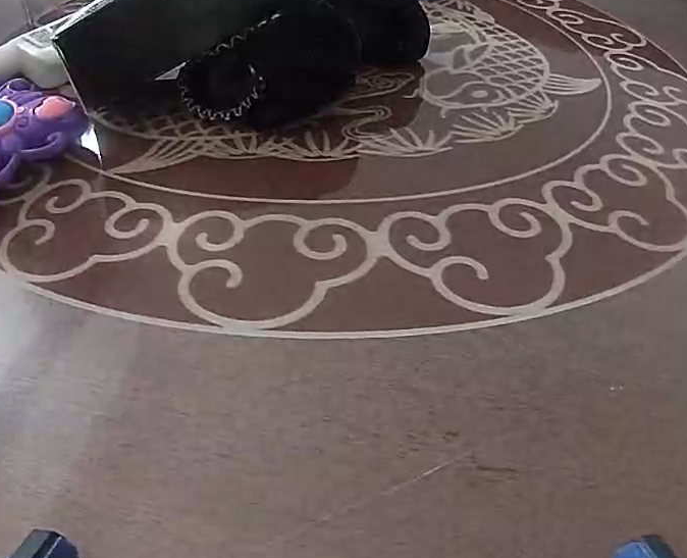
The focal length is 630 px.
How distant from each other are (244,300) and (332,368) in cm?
3.0

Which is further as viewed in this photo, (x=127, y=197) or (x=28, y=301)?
(x=127, y=197)

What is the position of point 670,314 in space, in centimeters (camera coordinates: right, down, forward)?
(8.7, 0.7, 15.2)

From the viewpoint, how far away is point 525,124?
0.215 metres

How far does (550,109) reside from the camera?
0.225 metres

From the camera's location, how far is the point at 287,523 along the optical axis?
4.44 inches

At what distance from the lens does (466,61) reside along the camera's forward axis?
251mm

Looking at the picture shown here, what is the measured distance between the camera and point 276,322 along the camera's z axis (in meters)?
0.149

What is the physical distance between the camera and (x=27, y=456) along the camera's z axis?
0.399ft

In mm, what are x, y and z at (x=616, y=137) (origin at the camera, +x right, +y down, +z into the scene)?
(100, -55, 214)

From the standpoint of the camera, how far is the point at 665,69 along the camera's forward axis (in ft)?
0.867

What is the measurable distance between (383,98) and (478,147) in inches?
1.71

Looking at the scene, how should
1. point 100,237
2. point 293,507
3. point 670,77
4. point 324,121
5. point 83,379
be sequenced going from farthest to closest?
point 670,77, point 324,121, point 100,237, point 83,379, point 293,507

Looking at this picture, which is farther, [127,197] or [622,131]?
[622,131]

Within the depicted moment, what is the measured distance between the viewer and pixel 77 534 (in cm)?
11.0

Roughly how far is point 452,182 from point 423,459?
0.311 feet

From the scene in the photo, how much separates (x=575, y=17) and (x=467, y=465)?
273 millimetres

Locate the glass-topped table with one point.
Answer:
(434,435)
